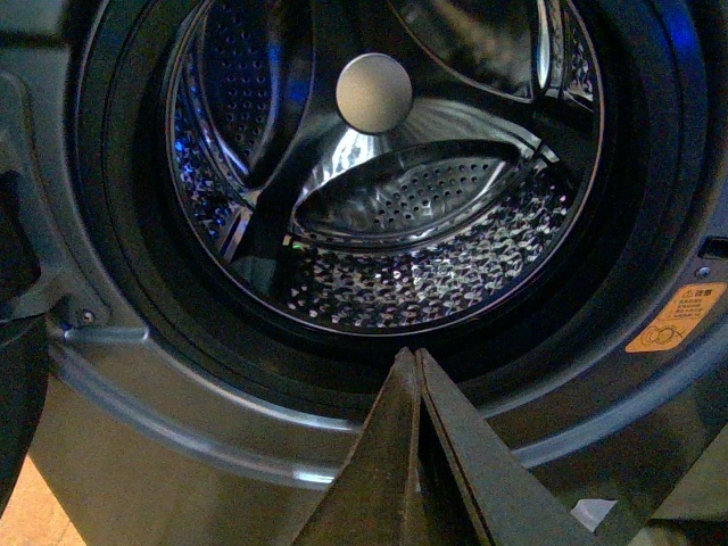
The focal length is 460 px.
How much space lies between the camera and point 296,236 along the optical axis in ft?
2.530

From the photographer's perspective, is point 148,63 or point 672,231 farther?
point 672,231

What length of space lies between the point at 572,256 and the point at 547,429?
14.2cm

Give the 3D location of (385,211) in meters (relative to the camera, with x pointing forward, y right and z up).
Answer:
(0.770, 0.036, 0.116)

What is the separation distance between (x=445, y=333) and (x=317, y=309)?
28.9 centimetres

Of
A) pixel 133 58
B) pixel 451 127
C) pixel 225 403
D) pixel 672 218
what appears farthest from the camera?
pixel 451 127

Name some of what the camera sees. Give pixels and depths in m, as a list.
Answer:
- drum [421, 228]: 0.778 m

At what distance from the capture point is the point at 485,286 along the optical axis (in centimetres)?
65.4

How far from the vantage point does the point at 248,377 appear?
34.6 centimetres

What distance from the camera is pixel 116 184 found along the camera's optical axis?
250 millimetres

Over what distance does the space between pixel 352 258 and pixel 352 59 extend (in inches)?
11.97

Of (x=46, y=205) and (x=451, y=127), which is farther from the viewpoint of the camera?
(x=451, y=127)

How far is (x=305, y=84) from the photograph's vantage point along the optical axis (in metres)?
0.659

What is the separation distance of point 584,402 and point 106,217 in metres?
0.360

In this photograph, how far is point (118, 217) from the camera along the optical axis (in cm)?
26.0

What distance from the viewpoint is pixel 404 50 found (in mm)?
630

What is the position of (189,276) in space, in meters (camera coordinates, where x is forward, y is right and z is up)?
(0.333, -0.128, 0.002)

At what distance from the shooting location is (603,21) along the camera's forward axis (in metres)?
0.239
